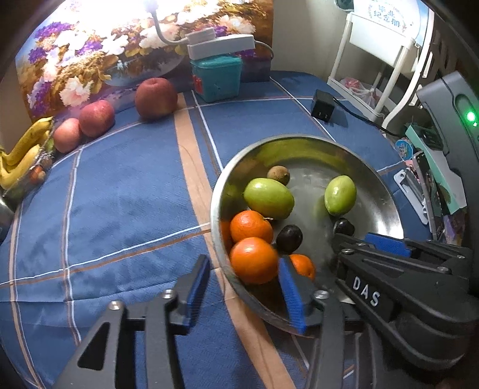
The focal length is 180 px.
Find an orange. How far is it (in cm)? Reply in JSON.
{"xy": [253, 258], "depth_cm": 12.3}
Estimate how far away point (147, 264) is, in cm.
16.4
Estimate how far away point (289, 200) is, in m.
0.173
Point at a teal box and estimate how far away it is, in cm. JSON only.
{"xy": [217, 76], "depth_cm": 25.1}
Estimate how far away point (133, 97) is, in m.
0.280
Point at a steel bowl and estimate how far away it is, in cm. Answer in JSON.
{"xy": [313, 161], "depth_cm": 23.2}
